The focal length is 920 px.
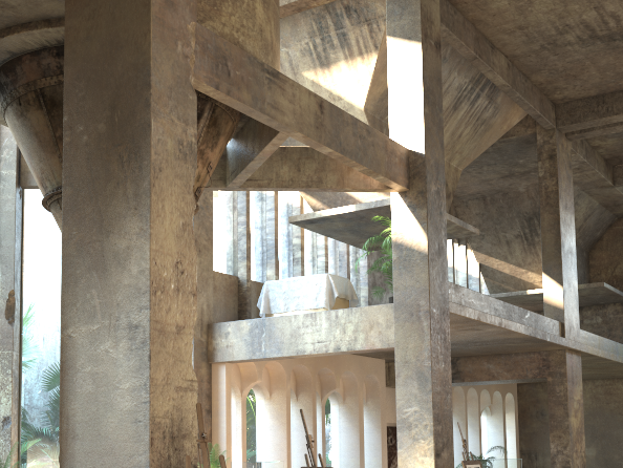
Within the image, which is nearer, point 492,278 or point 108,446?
point 108,446

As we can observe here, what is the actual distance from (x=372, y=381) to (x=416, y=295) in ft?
25.0

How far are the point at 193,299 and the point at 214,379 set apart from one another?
8.50 meters

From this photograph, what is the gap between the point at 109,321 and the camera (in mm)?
7953

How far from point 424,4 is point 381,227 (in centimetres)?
495

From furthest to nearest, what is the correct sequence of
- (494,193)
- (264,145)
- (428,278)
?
1. (494,193)
2. (428,278)
3. (264,145)

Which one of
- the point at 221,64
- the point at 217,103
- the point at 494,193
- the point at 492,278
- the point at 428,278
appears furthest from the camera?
the point at 492,278

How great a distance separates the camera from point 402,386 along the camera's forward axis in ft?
45.5

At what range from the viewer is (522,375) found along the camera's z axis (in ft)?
66.9

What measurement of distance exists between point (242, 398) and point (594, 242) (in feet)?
52.4

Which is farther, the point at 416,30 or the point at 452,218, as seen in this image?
the point at 452,218

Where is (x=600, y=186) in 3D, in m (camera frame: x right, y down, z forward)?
(7.88, -1.26, 25.70)

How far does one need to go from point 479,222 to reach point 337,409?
3423 centimetres

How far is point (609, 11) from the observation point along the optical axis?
17.0 m

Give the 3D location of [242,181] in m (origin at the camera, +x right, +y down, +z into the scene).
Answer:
(-1.02, -0.77, 13.83)

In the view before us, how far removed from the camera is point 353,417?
66.5 ft

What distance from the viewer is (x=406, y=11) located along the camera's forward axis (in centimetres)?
1515

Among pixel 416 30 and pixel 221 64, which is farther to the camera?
pixel 416 30

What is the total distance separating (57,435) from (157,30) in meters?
48.7

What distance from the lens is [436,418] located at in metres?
13.6

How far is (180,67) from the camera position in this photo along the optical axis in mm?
8581

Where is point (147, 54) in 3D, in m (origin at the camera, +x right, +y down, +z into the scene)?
(-1.43, -1.55, 8.27)

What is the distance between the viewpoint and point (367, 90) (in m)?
16.9
